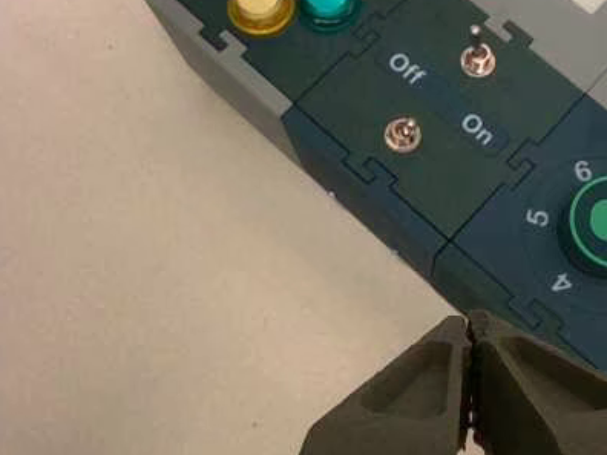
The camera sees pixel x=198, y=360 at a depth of 38.4 centimetres.
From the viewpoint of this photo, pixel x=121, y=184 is 41.9 centimetres away.
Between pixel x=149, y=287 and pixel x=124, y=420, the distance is 7.5 centimetres.
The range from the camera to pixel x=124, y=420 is 38.2 centimetres.
